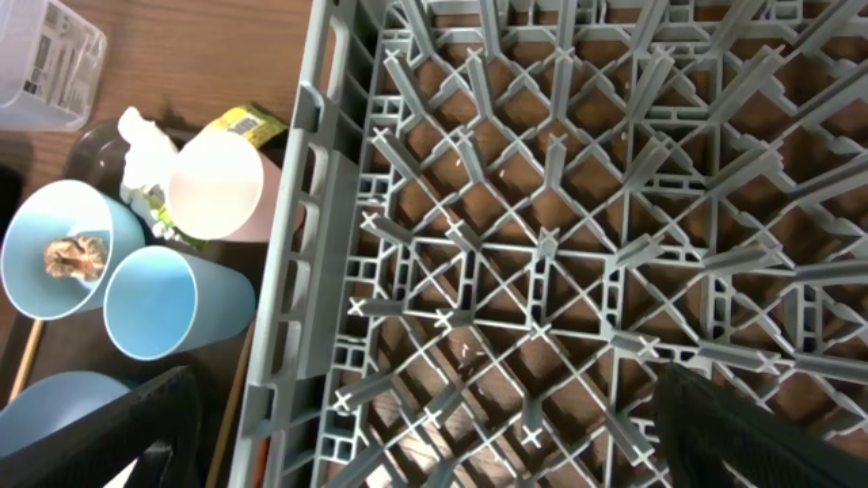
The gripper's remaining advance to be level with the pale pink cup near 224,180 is 0.22m.
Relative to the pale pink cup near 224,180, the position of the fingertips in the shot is lower.
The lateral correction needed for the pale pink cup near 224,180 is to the left.
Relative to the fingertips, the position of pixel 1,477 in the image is lower.
